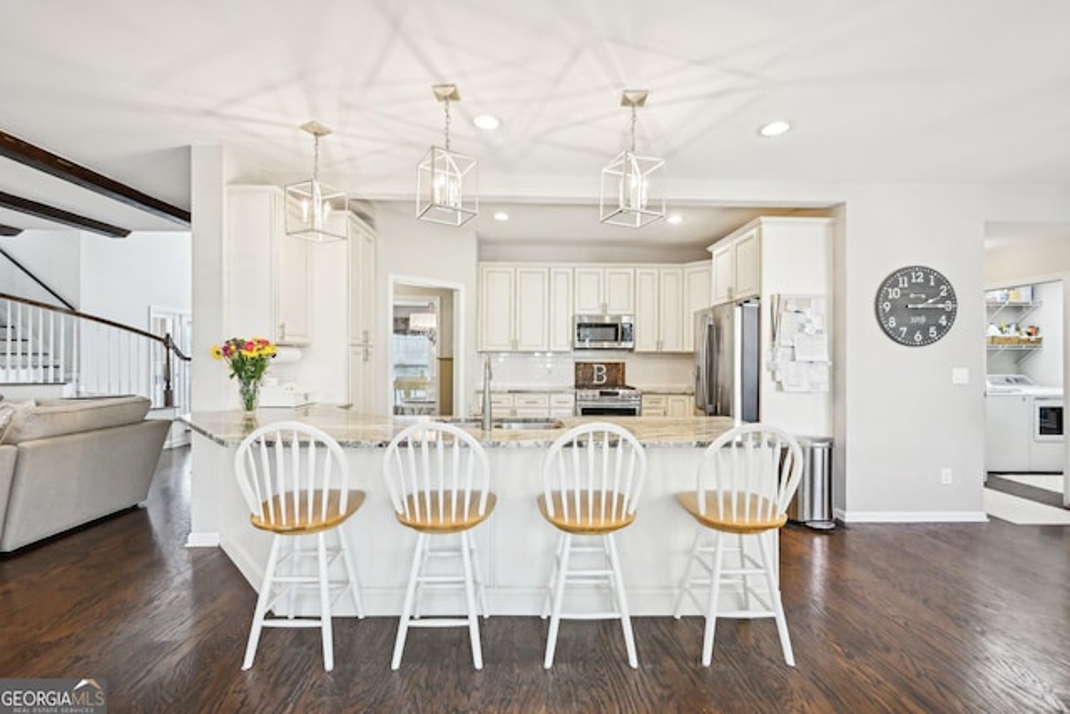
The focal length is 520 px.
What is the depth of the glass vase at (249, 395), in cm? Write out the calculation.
Endpoints: (249, 379), (249, 412)
True size ~ 20.1 cm
Size in the image = 412 - 379 = 33 px
Distance from the camera = focal length * true size / size in the image = 520 * 20.1 / 33 = 316.7 cm
